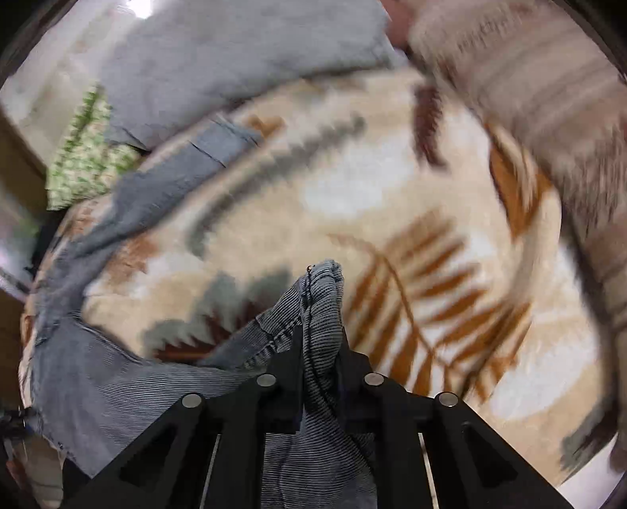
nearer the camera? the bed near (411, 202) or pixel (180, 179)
Closer: the bed near (411, 202)
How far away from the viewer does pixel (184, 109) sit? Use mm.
Depth: 367 millimetres.
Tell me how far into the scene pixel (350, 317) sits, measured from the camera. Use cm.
Close to 14.8 centimetres.
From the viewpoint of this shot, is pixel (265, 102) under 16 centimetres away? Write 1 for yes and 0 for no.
0
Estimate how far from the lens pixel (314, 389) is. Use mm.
About 97 millimetres.
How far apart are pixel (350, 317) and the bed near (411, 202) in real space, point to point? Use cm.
Somewhere around 10.2 centimetres.
